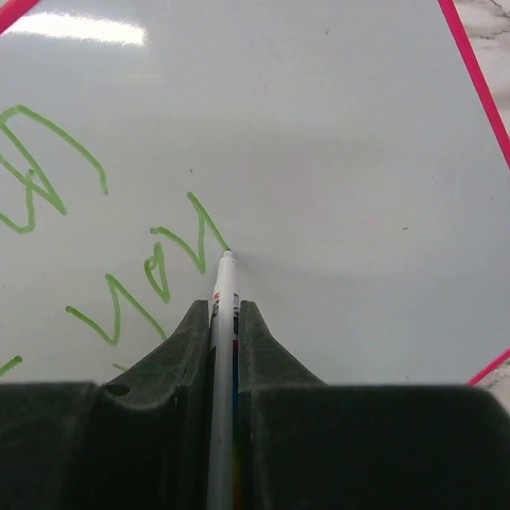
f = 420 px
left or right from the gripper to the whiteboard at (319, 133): right
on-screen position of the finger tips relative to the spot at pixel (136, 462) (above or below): above
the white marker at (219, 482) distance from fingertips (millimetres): 72
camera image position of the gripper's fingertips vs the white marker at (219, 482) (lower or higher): higher
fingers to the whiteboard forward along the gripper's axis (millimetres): 77
